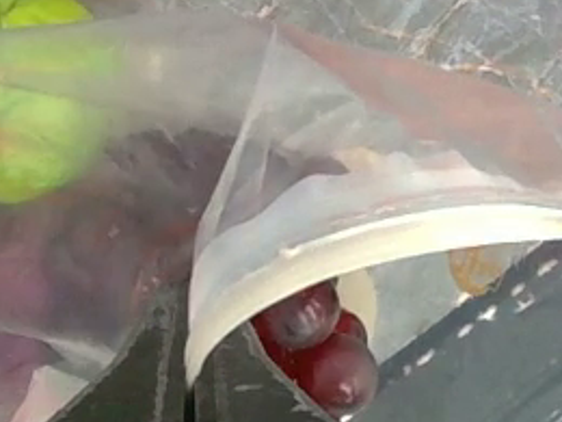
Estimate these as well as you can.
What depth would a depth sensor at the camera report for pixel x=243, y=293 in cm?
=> 13.0 cm.
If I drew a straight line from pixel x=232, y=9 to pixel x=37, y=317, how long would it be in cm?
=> 12.7 cm.
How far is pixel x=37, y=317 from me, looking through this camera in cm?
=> 28.7 cm.
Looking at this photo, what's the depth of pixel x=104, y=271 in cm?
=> 28.7 cm.
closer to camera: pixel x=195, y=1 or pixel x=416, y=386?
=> Pixel x=195, y=1.
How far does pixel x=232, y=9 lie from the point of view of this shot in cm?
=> 33.1 cm.
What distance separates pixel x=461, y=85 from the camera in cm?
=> 35.4 cm.
